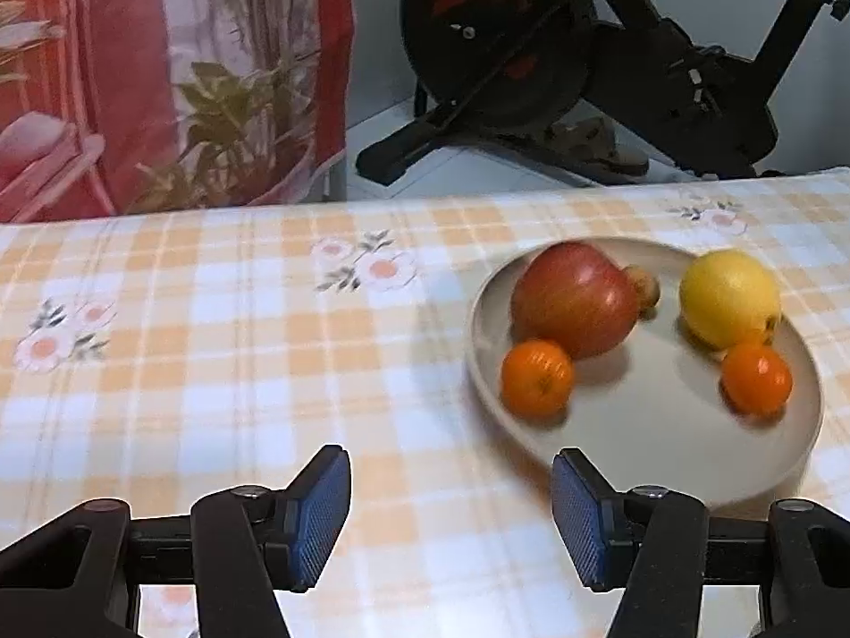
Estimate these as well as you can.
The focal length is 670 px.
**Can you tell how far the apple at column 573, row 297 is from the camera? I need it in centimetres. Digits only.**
32.3

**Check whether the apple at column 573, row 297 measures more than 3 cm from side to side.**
yes

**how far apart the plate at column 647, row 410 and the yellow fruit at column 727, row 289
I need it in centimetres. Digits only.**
8.0

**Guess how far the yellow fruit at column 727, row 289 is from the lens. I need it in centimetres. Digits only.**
34.3

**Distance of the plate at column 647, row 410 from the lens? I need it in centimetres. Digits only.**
33.6

